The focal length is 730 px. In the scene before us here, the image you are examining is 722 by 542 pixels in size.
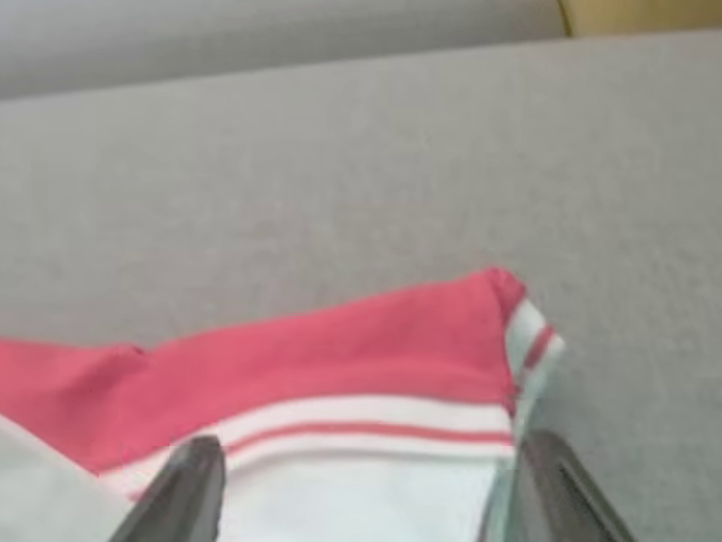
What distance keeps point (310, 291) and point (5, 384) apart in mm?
96

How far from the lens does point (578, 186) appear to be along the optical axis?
0.275 meters

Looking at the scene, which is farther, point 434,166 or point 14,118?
point 14,118

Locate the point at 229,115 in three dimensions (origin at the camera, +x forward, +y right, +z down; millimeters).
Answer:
(356, -61, -71)

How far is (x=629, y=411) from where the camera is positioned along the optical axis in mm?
193

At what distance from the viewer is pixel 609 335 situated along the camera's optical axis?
0.214 meters

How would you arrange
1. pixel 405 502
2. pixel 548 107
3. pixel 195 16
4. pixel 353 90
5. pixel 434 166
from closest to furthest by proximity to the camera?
1. pixel 405 502
2. pixel 434 166
3. pixel 548 107
4. pixel 353 90
5. pixel 195 16

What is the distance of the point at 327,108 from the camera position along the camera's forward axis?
13.72 inches

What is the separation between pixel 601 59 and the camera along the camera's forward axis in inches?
14.33

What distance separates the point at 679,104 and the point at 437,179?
0.114m

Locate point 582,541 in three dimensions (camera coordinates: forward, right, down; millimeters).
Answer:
(82, 26, 32)

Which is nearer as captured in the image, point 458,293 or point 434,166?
point 458,293

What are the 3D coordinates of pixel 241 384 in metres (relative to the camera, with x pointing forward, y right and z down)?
(0.185, -0.031, 0.029)

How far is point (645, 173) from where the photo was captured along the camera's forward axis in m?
0.278

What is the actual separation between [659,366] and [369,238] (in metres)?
0.107

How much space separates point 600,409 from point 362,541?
0.082 meters

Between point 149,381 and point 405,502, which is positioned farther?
point 149,381

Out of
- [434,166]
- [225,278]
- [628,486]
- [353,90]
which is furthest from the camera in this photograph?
[353,90]

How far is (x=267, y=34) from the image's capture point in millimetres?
579

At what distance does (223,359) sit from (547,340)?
86 mm

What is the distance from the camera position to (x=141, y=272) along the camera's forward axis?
10.27 inches

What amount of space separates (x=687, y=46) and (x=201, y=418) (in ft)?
1.016

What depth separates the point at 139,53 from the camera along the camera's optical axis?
1.926 feet
